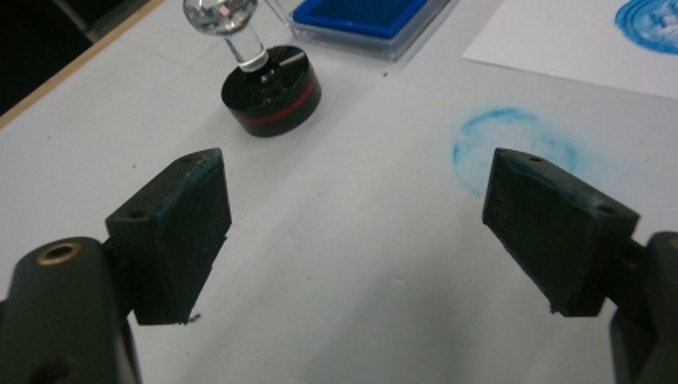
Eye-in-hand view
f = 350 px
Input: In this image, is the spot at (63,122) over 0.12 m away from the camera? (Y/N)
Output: Y
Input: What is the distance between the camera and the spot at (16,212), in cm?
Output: 23.3 cm
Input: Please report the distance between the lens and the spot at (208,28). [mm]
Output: 154 mm
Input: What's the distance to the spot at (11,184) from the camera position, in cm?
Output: 25.6 cm
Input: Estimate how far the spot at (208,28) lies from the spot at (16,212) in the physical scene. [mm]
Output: 198 mm
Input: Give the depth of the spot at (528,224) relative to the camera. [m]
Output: 0.086 m
